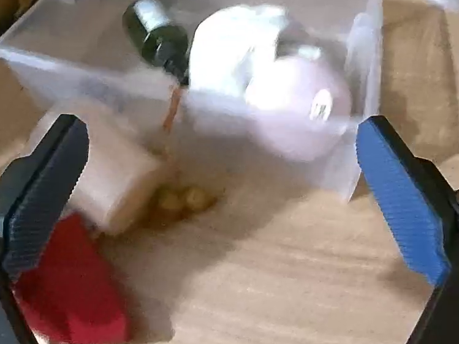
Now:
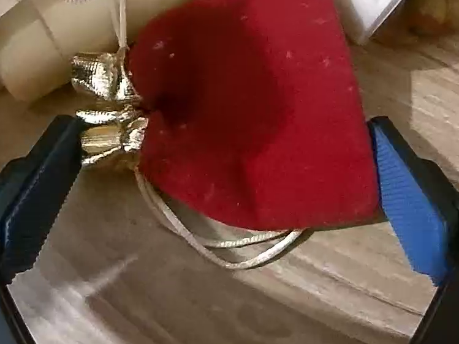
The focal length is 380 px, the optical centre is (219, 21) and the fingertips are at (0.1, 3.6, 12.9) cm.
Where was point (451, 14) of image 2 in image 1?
[187, 204]
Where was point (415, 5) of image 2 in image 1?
[156, 202]
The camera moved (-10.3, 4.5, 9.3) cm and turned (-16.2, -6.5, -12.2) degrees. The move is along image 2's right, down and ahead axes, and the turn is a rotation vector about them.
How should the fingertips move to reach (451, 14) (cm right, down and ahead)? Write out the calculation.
Same point in image 1: (187, 204)
Lens distortion: too large to triangulate
Depth ~ 13.2 cm
Right of the camera ~ 9.4 cm
Down from the camera ~ -0.3 cm
Offset = (right, down, depth) - fingertips = (9.4, -0.3, 13.2) - (0.1, 3.6, 12.9) = (9.3, -3.9, 0.3) cm
Would closing now pinch that exact spot? no
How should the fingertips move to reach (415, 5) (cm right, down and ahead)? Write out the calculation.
Same point in image 1: (156, 202)
Lens distortion: too large to triangulate
Depth ~ 13.2 cm
Right of the camera ~ 7.5 cm
Down from the camera ~ -0.6 cm
Offset = (right, down, depth) - fingertips = (7.5, -0.6, 13.2) - (0.1, 3.6, 12.9) = (7.4, -4.2, 0.3) cm
Would closing now pinch that exact spot? no
